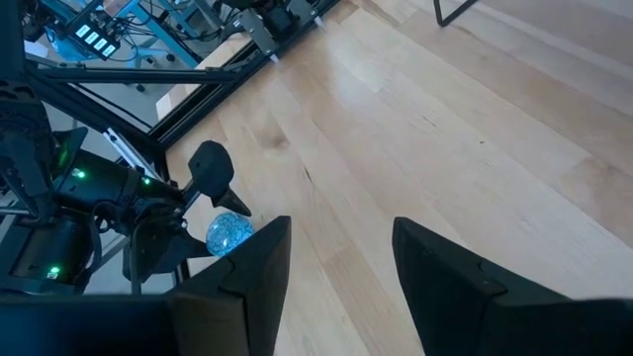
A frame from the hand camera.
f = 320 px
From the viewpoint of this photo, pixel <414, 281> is 8.8 cm away.
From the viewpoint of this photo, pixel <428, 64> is 43.5 cm away.
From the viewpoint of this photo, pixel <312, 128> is 48.8 cm away.
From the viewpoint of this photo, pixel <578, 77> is 33.4 cm away.
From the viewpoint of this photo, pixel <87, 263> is 30.1 cm away.
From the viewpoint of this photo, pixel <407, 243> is 9.2 cm away.
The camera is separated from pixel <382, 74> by 46.7 cm.
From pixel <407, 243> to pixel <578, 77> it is 36.9 cm.
